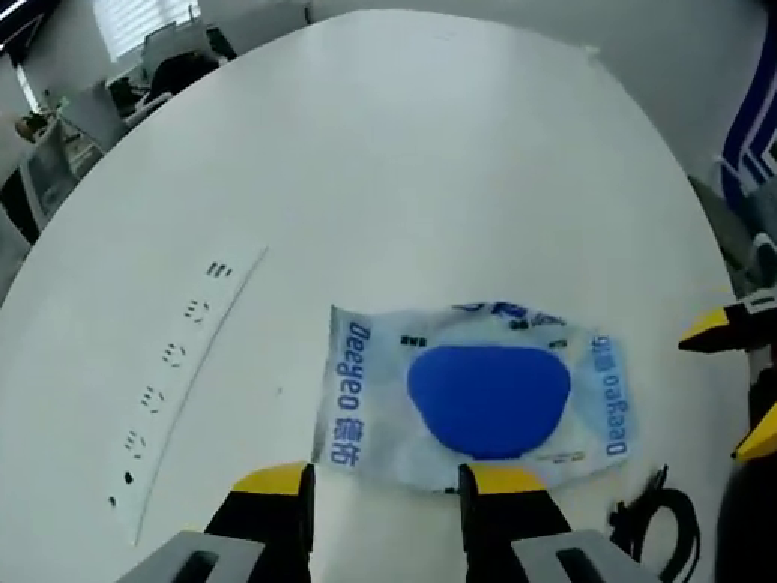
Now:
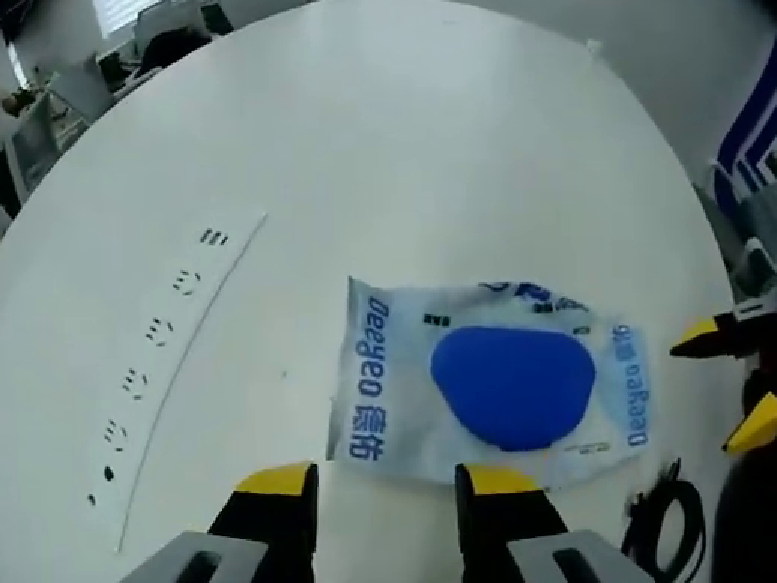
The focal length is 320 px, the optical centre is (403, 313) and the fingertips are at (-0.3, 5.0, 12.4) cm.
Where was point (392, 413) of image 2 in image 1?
[368, 425]
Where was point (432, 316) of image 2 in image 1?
[408, 337]
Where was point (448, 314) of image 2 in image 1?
[424, 335]
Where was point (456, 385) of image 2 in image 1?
[429, 400]
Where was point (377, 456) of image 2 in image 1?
[354, 462]
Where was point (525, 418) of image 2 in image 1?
[498, 429]
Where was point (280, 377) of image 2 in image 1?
[276, 393]
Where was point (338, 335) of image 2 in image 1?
[322, 357]
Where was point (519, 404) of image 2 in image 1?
[491, 416]
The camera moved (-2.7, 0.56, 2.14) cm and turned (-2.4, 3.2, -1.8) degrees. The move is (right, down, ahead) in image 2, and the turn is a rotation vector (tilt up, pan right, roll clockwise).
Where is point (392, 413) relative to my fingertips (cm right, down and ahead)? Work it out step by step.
Same point in image 1: (368, 425)
Lens distortion: small
Without the rotation = (368, 425) rotated by (2.4, -3.2, 1.8) degrees = (347, 410)
Parallax in x = 347 - 392 = -45 px
Pixels from centre = 347 - 403 = -56 px
Depth = (focal length · move right - pixels from centre · move ahead) / parallax = (320 · (-2.7) - (-56) · 2.14) / (-45) = (-864 - (-119.84)) / (-45) = -744.16 / (-45) = 16.5 cm
Right of the camera ≈ -0.6 cm
Down from the camera ≈ 5.4 cm
Offset = (right, down, depth) - fingertips = (-0.6, 5.4, 16.5) - (-0.3, 5.0, 12.4) = (-0.3, 0.4, 4.1) cm
Between the fingers? no
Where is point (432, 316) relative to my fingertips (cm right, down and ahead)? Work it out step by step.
Same point in image 1: (408, 337)
Lens distortion: small
Without the rotation = (408, 337) rotated by (2.4, -3.2, 1.8) degrees = (390, 323)
Parallax in x = 390 - 432 = -42 px
Pixels from centre = 390 - 403 = -13 px
Depth = (focal length · move right - pixels from centre · move ahead) / parallax = (320 · (-2.7) - (-13) · 2.14) / (-42) = (-864 - (-27.82)) / (-42) = -836.18 / (-42) = 19.9 cm
Right of the camera = (x - centre x) · depth / focal length = (432 - 403) · 19.9 / 320 = 1.8 cm
Down from the camera = (y - centre y) · depth / focal length = (316 - 313) · 19.9 / 320 = 0.2 cm
Offset = (right, down, depth) - fingertips = (1.8, 0.2, 19.9) - (-0.3, 5.0, 12.4) = (2.1, -4.8, 7.5) cm
Between the fingers? no
